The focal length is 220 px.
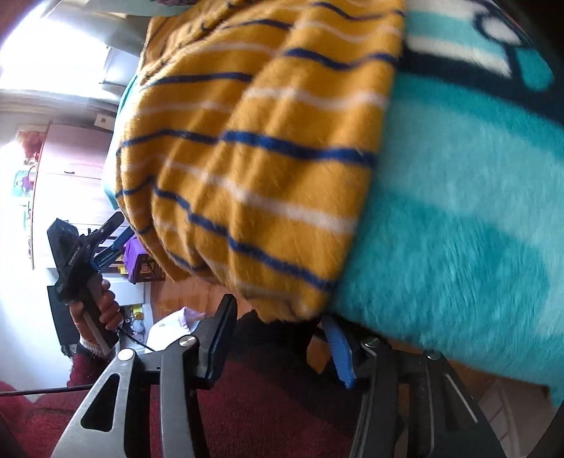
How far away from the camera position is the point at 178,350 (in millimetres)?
69

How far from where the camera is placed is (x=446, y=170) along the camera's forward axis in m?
0.06

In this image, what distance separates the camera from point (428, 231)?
0.209 feet

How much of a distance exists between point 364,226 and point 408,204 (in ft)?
0.06

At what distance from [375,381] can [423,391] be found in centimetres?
2.1

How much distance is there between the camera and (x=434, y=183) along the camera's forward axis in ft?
0.20

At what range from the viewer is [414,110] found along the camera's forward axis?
0.06 metres

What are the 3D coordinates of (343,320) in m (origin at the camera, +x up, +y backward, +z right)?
(-0.034, -0.089, 0.029)

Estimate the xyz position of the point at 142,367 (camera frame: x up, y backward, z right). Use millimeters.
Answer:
(-49, -62, -53)

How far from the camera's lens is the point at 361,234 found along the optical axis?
3.03 inches

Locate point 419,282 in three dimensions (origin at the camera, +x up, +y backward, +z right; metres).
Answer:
(-0.014, -0.065, 0.050)

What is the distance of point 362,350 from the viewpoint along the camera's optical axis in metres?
0.07

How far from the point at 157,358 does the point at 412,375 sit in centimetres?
9.8

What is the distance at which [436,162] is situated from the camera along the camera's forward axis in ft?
0.20

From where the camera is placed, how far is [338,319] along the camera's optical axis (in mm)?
89
